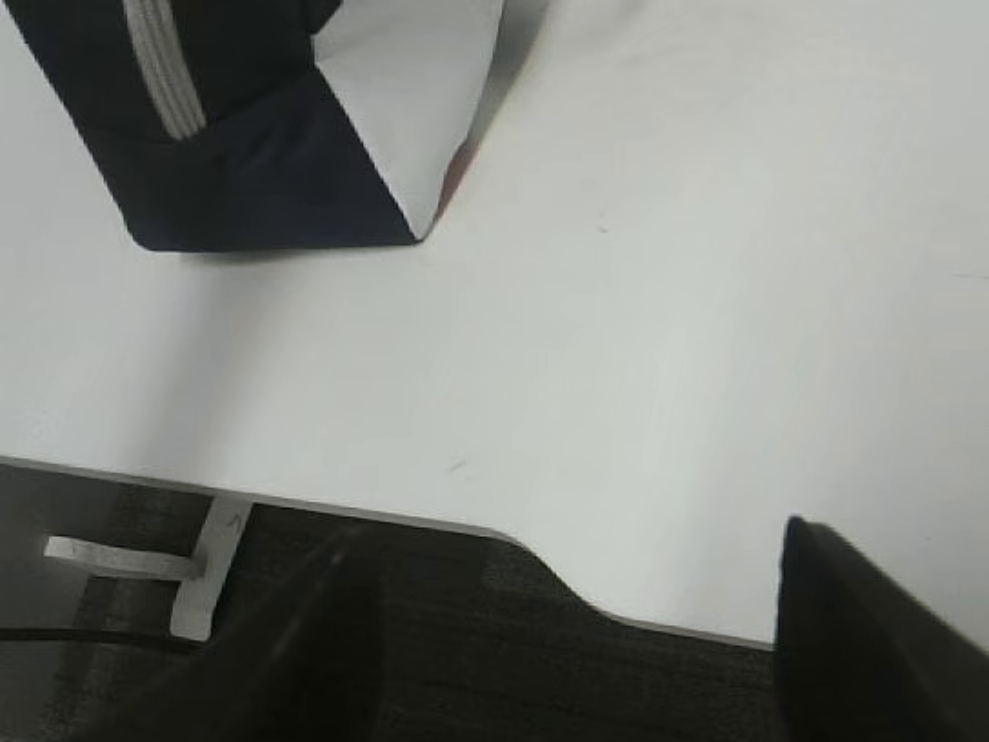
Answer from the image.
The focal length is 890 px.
fingers to the bag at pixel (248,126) how far
A) 0.305 meters
B) 1.020 meters
C) 0.557 meters
A

